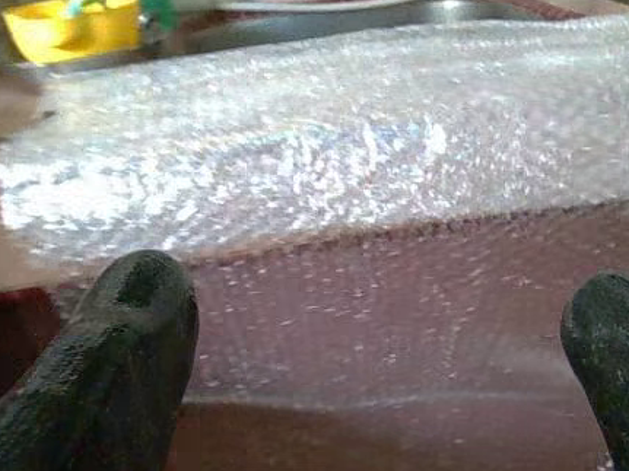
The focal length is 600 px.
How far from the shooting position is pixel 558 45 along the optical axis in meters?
0.426

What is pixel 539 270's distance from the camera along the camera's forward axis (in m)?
0.409

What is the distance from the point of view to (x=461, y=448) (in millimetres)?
540

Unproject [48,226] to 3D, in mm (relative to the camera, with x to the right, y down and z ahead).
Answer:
(-152, -5, 346)

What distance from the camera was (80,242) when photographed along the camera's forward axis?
0.350 meters

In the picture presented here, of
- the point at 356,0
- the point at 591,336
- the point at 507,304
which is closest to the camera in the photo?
the point at 591,336

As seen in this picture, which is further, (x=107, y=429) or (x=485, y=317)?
(x=485, y=317)

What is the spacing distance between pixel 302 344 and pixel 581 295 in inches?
13.90

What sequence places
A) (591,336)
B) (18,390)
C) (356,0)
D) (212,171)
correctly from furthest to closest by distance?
(356,0), (212,171), (591,336), (18,390)

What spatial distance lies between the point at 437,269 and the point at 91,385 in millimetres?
350

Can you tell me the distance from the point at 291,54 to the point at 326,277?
7.12 inches

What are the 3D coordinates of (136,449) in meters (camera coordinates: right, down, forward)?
(-0.022, 0.027, 0.075)

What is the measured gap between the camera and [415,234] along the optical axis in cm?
37.6

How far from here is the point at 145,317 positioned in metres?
0.081

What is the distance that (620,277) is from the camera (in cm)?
9.2

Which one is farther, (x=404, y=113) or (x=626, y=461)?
(x=404, y=113)

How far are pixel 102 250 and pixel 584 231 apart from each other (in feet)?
1.017

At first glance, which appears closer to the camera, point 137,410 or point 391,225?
point 137,410

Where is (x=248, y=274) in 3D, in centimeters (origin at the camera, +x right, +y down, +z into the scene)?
(-4.2, 2.6, 38.8)

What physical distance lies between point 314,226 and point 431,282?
0.332 ft

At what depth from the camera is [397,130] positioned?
0.353m

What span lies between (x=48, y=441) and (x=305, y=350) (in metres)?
0.390

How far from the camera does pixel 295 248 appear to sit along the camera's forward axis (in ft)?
1.231
